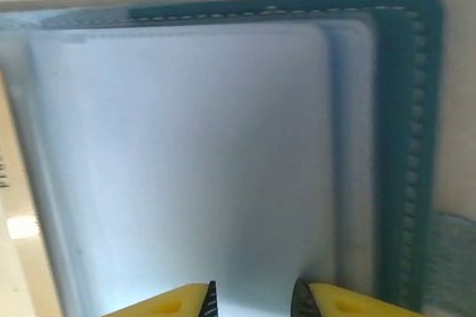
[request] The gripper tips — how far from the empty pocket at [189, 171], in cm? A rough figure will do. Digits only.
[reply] 3
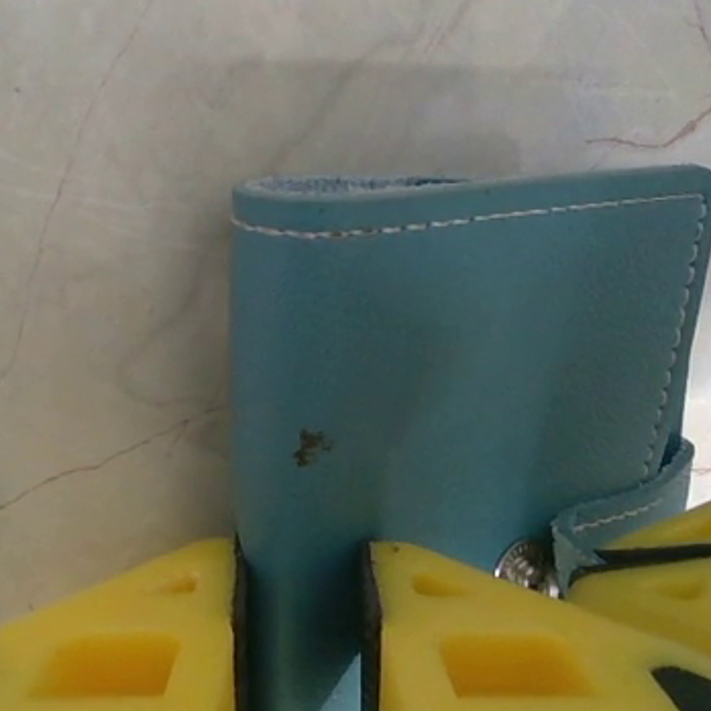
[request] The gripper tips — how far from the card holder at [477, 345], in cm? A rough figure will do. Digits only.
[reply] 3
